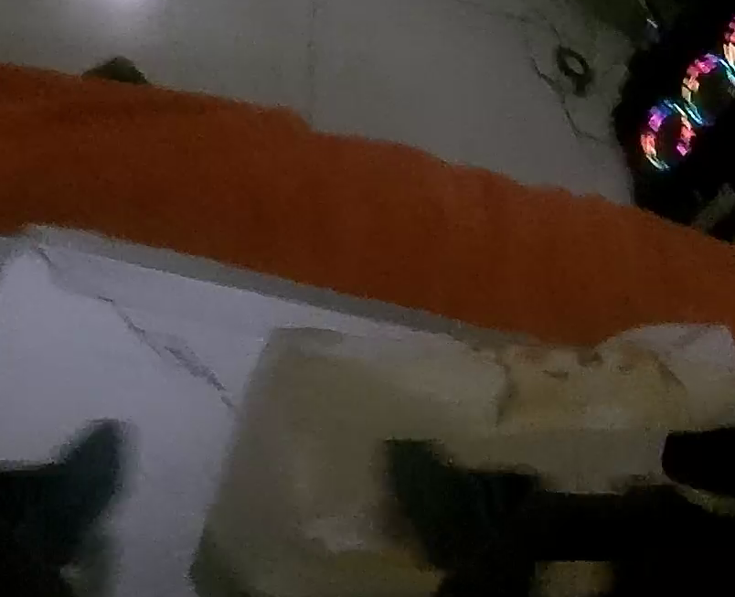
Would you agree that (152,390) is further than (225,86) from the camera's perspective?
No

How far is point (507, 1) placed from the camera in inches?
50.91

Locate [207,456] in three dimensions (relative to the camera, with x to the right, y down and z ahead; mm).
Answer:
(-49, 50, 205)

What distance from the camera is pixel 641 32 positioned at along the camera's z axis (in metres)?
1.424

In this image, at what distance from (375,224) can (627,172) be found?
3.385 ft

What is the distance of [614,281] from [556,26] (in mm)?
1174

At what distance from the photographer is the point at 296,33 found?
1037 millimetres

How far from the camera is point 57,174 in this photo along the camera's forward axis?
22.9cm

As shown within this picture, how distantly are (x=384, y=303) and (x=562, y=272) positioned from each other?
9.5 cm

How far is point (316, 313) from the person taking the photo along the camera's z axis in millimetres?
240

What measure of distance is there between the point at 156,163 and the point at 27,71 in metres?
0.071

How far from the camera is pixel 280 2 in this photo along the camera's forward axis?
1058 millimetres

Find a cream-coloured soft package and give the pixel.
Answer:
[374,428]

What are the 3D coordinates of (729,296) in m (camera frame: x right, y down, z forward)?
(0.206, 0.000, 0.348)

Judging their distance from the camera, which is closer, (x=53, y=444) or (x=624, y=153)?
(x=53, y=444)

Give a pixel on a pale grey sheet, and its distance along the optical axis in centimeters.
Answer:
(45, 373), 19.7 centimeters

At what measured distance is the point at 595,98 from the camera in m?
1.237

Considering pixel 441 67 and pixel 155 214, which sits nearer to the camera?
pixel 155 214

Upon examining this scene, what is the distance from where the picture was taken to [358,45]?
1.075m
